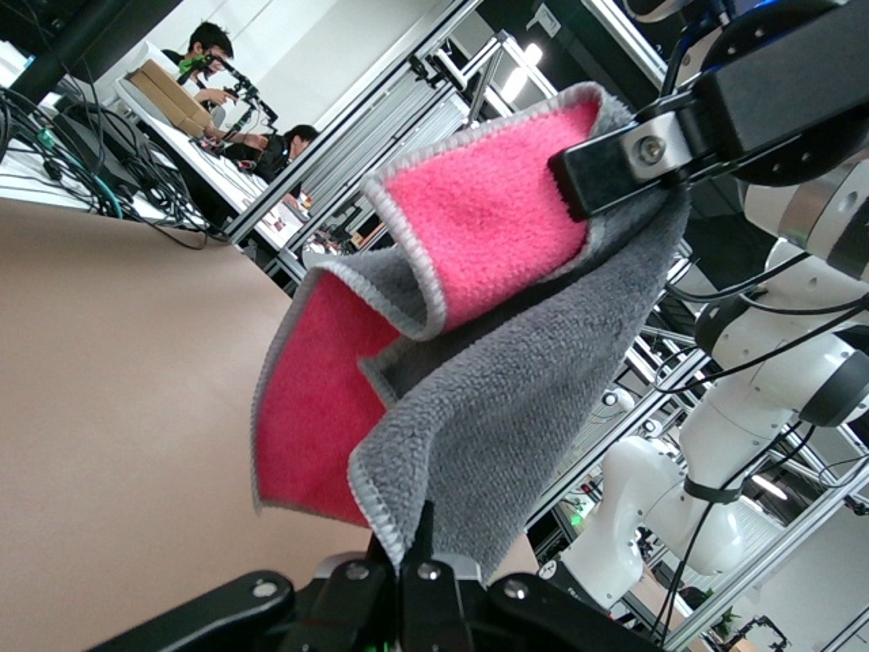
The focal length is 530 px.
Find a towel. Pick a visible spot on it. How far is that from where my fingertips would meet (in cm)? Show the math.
Where the fingertips would meet: at (405, 530), depth ≈ 16.4 cm
Towel: at (484, 284), depth ≈ 15.4 cm
Ahead = object depth − fingertip depth = 15.4 − 16.4 = -1.0 cm
Right of the fingertips ≈ 2.3 cm
Down from the fingertips ≈ -7.6 cm
Distance = √(ahead² + right² + down²) = √((-1.0)² + 2.3² + (-7.6)²) = 8.0 cm
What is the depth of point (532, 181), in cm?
15.7
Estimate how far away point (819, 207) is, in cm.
33.7
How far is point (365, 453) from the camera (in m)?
0.132
